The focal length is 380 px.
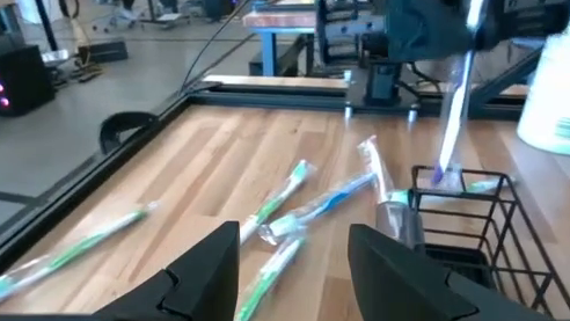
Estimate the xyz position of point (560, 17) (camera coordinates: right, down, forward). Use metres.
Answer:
(0.204, -0.105, 0.296)

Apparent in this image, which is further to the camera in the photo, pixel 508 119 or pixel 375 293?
pixel 508 119

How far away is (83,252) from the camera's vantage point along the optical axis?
39.0cm

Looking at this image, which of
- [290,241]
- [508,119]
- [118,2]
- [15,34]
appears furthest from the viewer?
[118,2]

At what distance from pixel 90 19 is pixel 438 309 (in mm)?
5597

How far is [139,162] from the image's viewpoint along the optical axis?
1.859 ft

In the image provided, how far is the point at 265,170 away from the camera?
0.537 m

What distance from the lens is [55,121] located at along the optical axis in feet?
9.948

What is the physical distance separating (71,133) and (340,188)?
2.889 m

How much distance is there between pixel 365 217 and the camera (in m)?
0.438

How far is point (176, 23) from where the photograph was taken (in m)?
5.446

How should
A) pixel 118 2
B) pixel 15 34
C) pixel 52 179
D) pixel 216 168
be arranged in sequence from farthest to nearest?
1. pixel 118 2
2. pixel 15 34
3. pixel 52 179
4. pixel 216 168

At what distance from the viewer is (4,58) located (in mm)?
2991

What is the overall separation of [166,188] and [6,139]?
3.001 m

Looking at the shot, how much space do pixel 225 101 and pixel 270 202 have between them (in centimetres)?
36.0

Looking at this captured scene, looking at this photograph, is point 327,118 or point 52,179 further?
point 52,179

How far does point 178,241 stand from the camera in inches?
15.94

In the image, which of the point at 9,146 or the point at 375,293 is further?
the point at 9,146

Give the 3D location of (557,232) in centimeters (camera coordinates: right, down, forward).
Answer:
(28.8, 7.6, 40.9)

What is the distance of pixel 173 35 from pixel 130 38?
0.590 metres

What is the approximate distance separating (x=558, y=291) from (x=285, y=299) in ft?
0.795

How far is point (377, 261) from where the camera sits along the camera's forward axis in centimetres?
8.5

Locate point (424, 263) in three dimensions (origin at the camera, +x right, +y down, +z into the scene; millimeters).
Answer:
(29, 22, 79)
